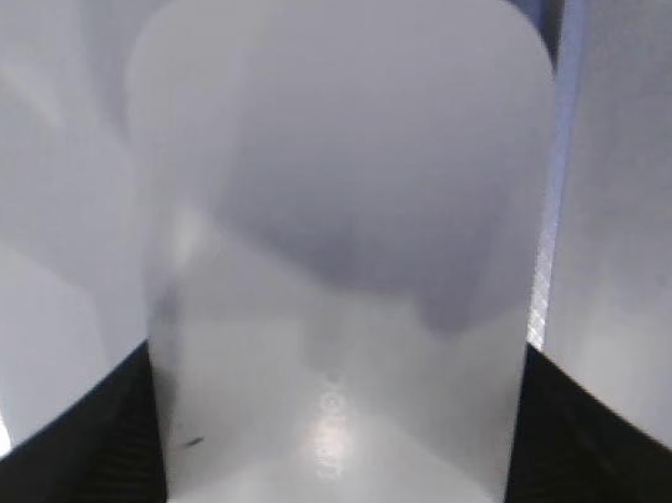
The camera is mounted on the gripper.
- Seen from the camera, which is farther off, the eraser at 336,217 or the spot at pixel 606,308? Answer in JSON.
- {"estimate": "spot at pixel 606,308"}
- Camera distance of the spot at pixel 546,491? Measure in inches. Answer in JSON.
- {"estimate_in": 3.5}
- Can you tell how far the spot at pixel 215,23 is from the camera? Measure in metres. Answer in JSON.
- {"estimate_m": 0.088}
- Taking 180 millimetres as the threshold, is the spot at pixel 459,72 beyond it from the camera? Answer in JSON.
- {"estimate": false}
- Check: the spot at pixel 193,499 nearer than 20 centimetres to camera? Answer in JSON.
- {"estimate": true}
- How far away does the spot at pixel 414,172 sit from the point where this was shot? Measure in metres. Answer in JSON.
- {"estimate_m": 0.095}
